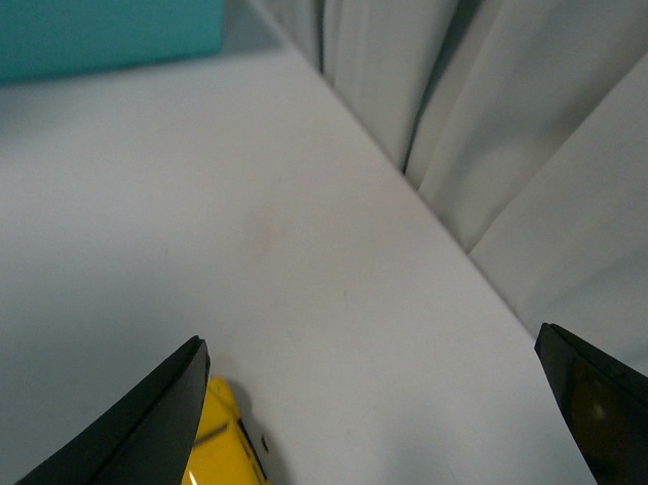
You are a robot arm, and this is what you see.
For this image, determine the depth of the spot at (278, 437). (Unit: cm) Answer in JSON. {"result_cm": 25.2}
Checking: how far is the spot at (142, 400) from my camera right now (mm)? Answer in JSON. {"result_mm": 78}
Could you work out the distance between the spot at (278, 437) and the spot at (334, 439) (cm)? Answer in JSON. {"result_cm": 3.5}
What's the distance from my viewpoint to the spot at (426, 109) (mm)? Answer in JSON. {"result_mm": 346}
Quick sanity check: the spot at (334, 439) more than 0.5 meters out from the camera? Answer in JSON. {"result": false}
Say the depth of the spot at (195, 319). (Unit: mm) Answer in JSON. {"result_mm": 294}
